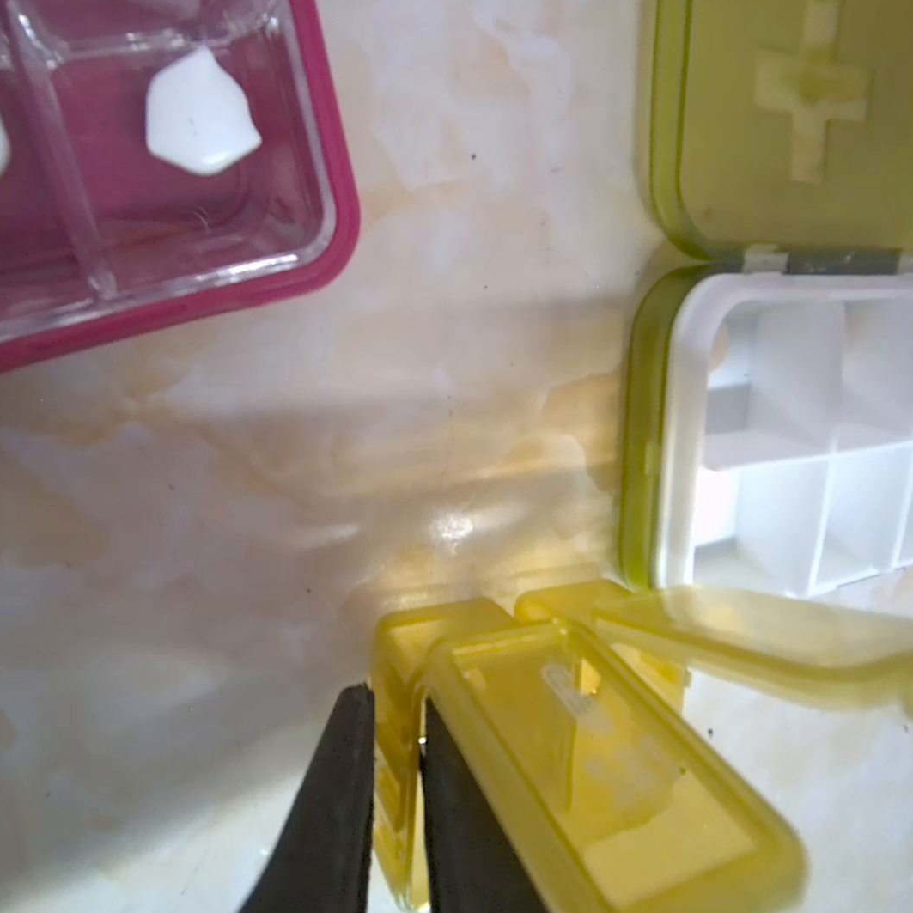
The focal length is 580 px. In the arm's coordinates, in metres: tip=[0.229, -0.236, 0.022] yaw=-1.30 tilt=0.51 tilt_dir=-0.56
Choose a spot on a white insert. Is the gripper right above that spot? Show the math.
White insert: at (818, 428)
Spot straight below the gripper: (390, 727)
Offset right in the picture ≈ 0.094 m
Offset up in the picture ≈ 0.040 m
Picture right, in the arm's axes = (cos(yaw), sin(yaw)) = (cos(-1.30), sin(-1.30)) = (0.267, -0.964)
Picture up, in the arm's axes = (-sin(yaw), cos(yaw)) = (0.964, 0.267)
Move = offset right · picture right + offset up · picture up = 0.094 · (0.267, -0.964) + 0.040 · (0.964, 0.267) = (0.064, -0.080) m
New position = tip + move = (0.229, -0.236) + (0.064, -0.080) = (0.293, -0.316) m
Distance to move = √(0.064² + (-0.080)²) = 0.102 m
Lined up (within 0.02 m)? 0.102 ≥ 0.02, so no
